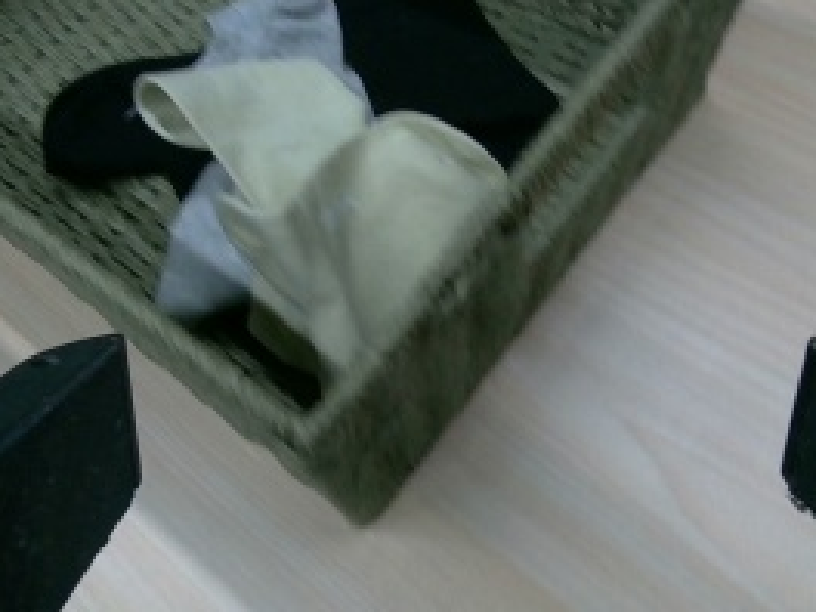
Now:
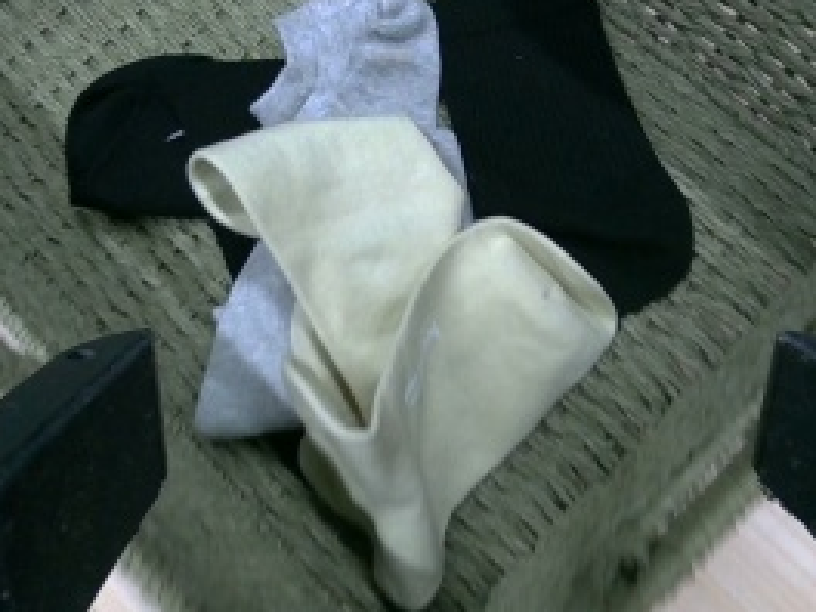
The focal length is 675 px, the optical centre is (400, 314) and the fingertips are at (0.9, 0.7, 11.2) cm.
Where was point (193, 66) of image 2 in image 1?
[143, 64]
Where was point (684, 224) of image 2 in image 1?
[552, 106]
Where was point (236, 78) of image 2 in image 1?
[178, 65]
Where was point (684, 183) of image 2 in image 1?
[552, 84]
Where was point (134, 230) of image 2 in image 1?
[102, 193]
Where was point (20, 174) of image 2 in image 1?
[6, 169]
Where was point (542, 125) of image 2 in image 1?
[427, 59]
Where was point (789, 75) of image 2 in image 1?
out of view
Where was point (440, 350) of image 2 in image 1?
[359, 216]
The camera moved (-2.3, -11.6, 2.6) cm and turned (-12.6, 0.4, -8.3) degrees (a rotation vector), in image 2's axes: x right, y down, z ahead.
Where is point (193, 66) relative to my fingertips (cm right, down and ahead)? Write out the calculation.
Match in image 1: (143, 64)
Lens distortion: small
Without the rotation = (143, 64) rotated by (12.6, -0.4, 8.3) degrees = (161, -165)
Disparity in y = -165 − 66 = -231 px
Pixels from centre = -165 − 314 = -479 px
Depth = (focal length × move down − pixels from centre × move ahead) ÷ disparity = (675 × (-11.6) − (-479) × 2.6) ÷ (-231) = (-7830 − (-1245.4)) ÷ (-231) = -6584.6 ÷ (-231) = 28.5 cm
Right of the camera = (x − centre x) × depth ÷ focal length = (193 − 400) × 28.5 ÷ 675 = -8.7 cm
Down from the camera = (y − centre y) × depth ÷ focal length = (66 − 314) × 28.5 ÷ 675 = -10.5 cm
From the fingertips = (right, down, depth) − fingertips = (-8.7, -10.5, 28.5) − (0.9, 0.7, 11.2) = (-9.6, -11.2, 17.3) cm
Between the fingers? no
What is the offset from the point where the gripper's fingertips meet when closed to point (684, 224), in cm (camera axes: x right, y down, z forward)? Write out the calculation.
Match in image 1: (552, 106)
Lens distortion: small
Without the rotation = (552, 106) rotated by (12.6, -0.4, 8.3) degrees = (604, -43)
Disparity in y = -43 − 224 = -267 px
Pixels from centre = -43 − 314 = -357 px
Depth = (focal length × move down − pixels from centre × move ahead) ÷ disparity = (675 × (-11.6) − (-357) × 2.6) ÷ (-267) = (-7830 − (-928.2)) ÷ (-267) = -6901.8 ÷ (-267) = 25.8 cm
Right of the camera = (x − centre x) × depth ÷ focal length = (684 − 400) × 25.8 ÷ 675 = 10.9 cm
Down from the camera = (y − centre y) × depth ÷ focal length = (224 − 314) × 25.8 ÷ 675 = -3.4 cm
From the fingertips = (right, down, depth) − fingertips = (10.9, -3.4, 25.8) − (0.9, 0.7, 11.2) = (10.0, -4.1, 14.6) cm
Between the fingers? no
